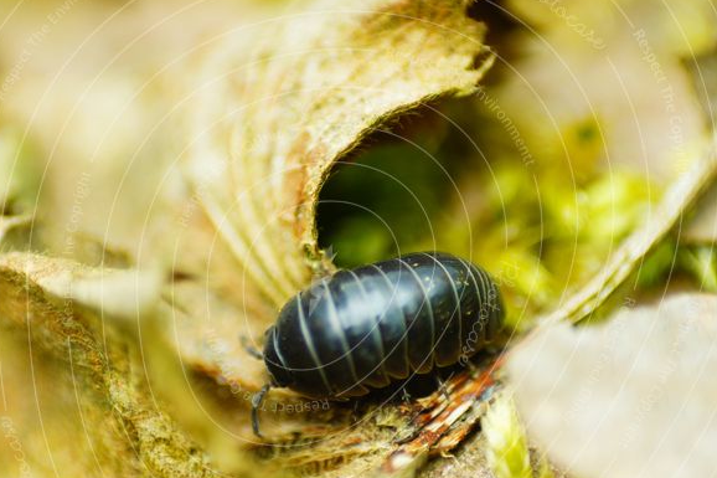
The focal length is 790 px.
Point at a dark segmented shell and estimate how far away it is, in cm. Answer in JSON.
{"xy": [382, 324], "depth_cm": 3.6}
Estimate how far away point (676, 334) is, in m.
0.035
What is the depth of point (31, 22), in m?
0.037
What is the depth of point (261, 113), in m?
0.034
